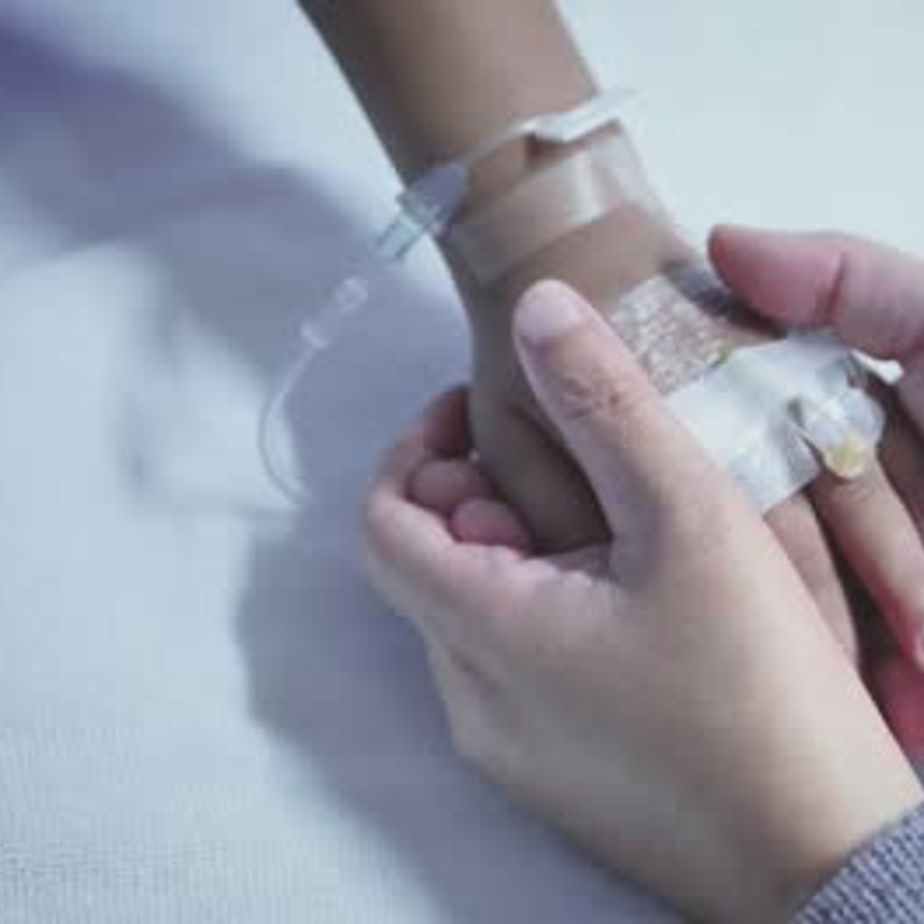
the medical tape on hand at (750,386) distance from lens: 20.3 inches
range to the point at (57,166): 23.6 inches
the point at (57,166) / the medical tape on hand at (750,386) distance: 8.5 inches
